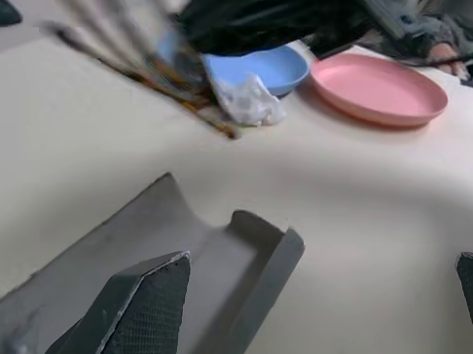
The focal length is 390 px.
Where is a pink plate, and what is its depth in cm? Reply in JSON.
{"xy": [378, 90], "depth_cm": 55.6}
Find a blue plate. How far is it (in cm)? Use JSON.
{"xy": [280, 68], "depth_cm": 53.9}
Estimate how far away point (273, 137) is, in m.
0.41
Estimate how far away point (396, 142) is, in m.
0.45
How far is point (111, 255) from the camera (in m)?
0.26
